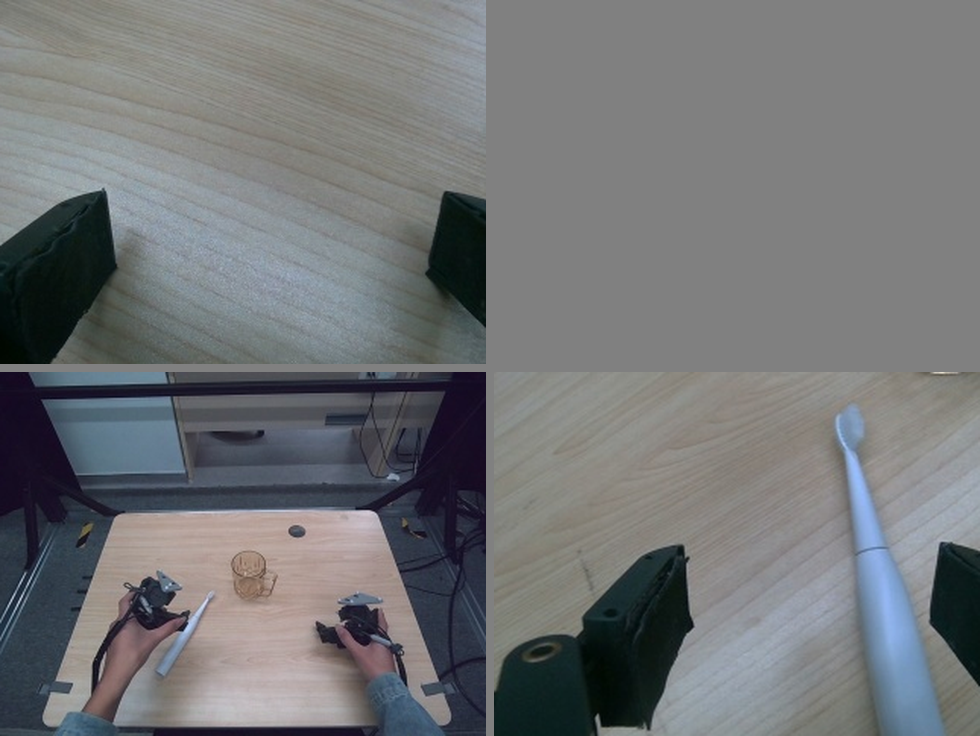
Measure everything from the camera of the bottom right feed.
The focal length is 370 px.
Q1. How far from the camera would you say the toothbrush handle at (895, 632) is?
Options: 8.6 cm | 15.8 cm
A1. 15.8 cm

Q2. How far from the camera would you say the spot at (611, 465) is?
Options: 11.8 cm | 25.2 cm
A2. 25.2 cm

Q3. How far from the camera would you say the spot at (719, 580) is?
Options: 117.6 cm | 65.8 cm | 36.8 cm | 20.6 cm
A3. 20.6 cm

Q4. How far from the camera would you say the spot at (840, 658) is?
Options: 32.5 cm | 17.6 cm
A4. 17.6 cm

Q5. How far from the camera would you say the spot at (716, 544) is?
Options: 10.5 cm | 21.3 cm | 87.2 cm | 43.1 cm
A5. 21.3 cm

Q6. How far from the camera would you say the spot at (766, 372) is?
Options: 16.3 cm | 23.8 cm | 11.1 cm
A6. 23.8 cm

